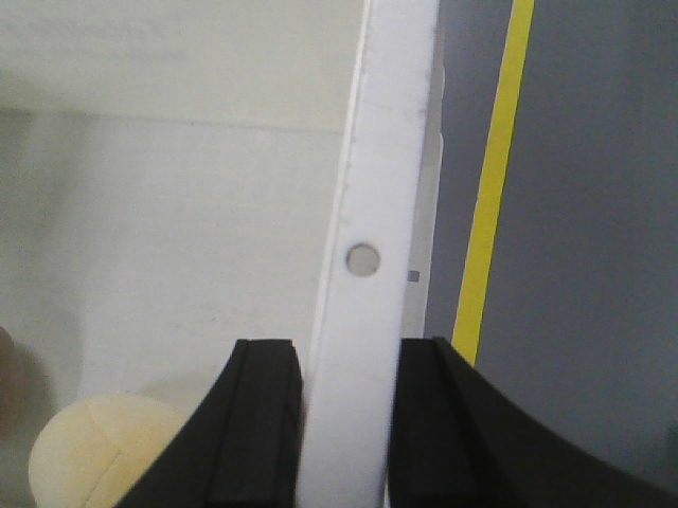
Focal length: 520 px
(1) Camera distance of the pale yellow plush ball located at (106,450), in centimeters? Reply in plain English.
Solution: The pale yellow plush ball located at (106,450) lies at roughly 25.6 centimeters from the camera.
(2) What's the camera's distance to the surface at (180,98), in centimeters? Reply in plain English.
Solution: Measured from the camera, the surface at (180,98) is 34.9 centimeters away.
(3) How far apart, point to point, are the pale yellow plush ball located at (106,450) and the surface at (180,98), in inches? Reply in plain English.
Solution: In the real scene, the pale yellow plush ball located at (106,450) and the surface at (180,98) are separated by 8.5 inches, point to point.
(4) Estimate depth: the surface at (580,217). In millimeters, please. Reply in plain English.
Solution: The surface at (580,217) appears at a camera distance of 1123 millimeters.
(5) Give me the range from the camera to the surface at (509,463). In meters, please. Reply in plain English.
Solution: In this image, the depth of the surface at (509,463) is roughly 0.070 meters.
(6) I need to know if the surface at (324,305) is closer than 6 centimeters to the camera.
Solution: No
